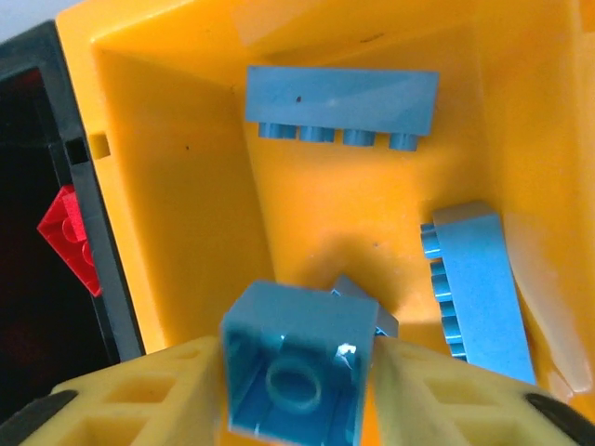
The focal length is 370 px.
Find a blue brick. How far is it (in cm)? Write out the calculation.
Position in the image: (297, 357)
Edge pixels: (223, 352), (367, 377)
Size in the image = √((367 − 223)² + (377 − 352)²) = 146 px
Actual size ≈ 3.3 cm
Distance from the camera = focal length × actual size / size in the image = 370 × 3.3 / 146 = 8.4 cm
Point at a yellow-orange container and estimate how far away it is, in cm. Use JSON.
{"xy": [178, 186], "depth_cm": 11.6}
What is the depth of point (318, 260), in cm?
16.6
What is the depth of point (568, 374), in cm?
9.3
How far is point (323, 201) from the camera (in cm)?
15.8
